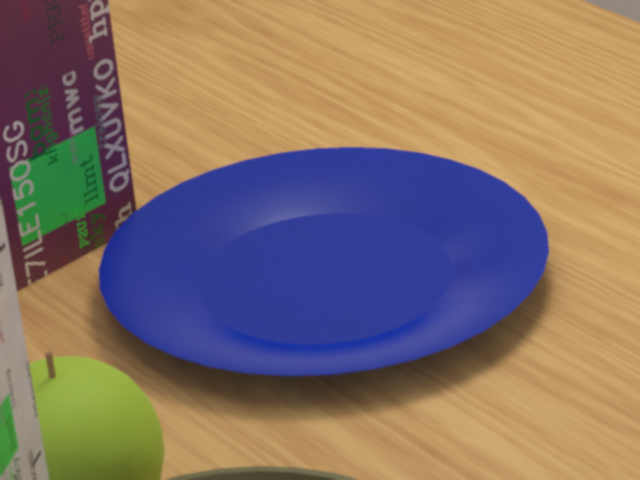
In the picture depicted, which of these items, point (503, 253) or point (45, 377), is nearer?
point (45, 377)

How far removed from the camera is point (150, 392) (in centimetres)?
85.2

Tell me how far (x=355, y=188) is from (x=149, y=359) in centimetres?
14.9

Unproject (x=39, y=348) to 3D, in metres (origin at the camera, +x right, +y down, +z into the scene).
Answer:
(-0.118, 0.046, 0.887)

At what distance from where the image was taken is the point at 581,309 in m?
0.88

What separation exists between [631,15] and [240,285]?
7.049 feet

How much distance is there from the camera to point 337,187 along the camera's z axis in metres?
0.97

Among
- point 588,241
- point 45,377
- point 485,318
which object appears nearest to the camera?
point 45,377

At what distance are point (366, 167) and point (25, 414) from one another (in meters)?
0.32

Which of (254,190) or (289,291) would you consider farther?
(254,190)

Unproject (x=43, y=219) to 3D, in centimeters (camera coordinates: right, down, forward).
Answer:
(-12.2, -0.9, 92.7)

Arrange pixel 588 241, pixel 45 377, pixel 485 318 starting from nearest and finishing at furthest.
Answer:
pixel 45 377, pixel 485 318, pixel 588 241

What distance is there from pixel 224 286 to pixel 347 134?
156mm

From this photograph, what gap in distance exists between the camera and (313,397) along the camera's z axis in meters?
0.84

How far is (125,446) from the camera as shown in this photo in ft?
2.41

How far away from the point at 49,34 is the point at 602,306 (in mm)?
261

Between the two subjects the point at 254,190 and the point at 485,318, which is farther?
the point at 254,190

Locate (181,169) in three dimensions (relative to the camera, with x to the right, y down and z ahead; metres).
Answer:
(-0.067, -0.034, 1.019)

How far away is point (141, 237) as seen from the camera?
0.94 metres

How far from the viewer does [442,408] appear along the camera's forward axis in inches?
32.52

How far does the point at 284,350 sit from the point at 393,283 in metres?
0.07

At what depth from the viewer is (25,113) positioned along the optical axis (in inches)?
35.48

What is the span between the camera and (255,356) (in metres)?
0.85
